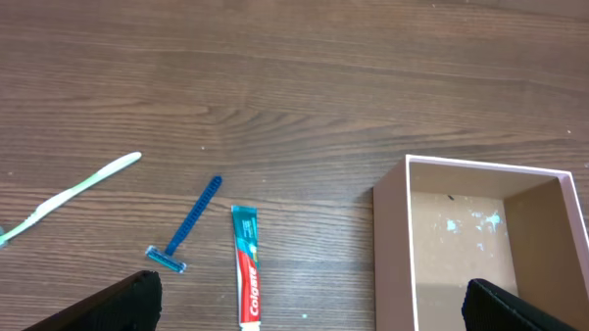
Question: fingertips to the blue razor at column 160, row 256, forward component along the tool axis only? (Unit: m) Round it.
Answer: 0.20 m

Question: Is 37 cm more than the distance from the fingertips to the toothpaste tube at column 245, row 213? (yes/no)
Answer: Yes

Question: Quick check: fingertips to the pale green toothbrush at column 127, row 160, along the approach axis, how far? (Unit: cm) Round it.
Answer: 27 cm

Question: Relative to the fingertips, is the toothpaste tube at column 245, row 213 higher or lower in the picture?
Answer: Higher

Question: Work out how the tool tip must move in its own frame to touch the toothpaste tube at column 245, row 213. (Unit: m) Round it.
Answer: Left: 0.07 m / down: 0.12 m / forward: 0.24 m

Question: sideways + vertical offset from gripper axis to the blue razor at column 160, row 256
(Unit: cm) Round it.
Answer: Left: 16 cm / down: 15 cm

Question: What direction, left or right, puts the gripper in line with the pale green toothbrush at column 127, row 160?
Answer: Left

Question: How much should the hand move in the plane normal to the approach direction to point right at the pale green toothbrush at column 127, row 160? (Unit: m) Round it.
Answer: Left: 0.22 m / down: 0.07 m

